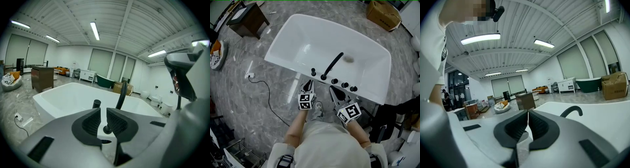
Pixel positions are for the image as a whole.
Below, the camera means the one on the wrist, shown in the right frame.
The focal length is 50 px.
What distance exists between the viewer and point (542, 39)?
6.520 feet

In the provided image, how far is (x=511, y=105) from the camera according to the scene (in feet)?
11.774

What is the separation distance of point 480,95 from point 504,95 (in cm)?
246.7

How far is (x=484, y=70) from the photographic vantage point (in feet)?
10.540

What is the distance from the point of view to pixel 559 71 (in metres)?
3.227

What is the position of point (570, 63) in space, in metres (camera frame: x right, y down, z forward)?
(2.757, -1.224, 2.470)

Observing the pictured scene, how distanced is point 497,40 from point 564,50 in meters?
3.705

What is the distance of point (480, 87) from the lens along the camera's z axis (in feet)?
14.540

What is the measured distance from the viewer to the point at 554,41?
2.144 metres

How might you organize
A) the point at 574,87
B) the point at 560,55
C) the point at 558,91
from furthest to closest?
the point at 558,91, the point at 560,55, the point at 574,87

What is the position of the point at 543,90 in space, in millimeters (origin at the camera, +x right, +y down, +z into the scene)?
(1538, 561, 4348)

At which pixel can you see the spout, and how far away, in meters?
(574, 108), 0.190 meters

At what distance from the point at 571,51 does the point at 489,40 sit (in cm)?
412.7

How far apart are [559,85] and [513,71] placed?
4.141 m

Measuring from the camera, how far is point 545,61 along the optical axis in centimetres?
410.4

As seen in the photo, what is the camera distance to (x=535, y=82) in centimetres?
583.8

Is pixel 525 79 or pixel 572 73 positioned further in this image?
pixel 525 79

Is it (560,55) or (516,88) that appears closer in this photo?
(560,55)
